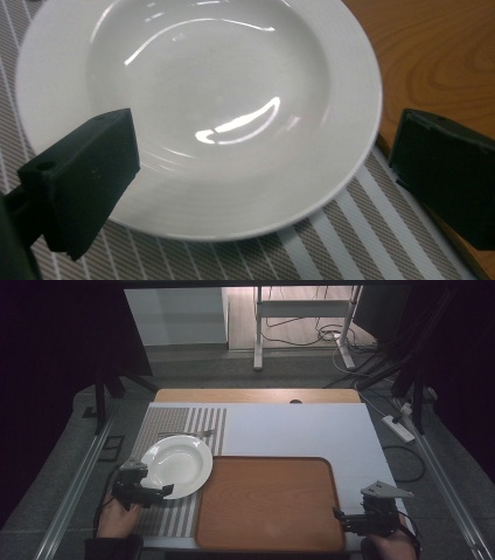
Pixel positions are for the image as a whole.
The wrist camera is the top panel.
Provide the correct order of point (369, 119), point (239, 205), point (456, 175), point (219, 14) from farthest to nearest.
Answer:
point (219, 14) > point (369, 119) > point (239, 205) > point (456, 175)

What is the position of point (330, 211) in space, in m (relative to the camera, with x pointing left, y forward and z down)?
(-0.053, 0.162, 0.046)

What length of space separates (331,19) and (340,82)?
0.177 ft

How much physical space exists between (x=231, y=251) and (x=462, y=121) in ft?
0.660

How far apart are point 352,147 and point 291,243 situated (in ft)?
0.222

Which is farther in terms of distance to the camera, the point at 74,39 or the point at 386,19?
the point at 386,19

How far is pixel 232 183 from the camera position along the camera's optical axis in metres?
0.135

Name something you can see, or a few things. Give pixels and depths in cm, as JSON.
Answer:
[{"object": "plate", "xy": [222, 105], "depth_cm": 17.4}]

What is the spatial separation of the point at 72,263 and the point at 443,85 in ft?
0.945

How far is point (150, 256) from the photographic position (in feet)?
0.458

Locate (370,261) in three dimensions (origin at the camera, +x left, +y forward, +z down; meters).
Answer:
(-0.075, 0.154, 0.074)

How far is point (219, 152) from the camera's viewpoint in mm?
161

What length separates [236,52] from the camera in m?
0.191

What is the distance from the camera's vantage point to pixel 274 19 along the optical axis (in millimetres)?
197

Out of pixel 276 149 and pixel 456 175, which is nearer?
pixel 456 175

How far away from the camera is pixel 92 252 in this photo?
13.6 centimetres

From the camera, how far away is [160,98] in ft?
0.558

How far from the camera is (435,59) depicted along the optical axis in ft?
0.714
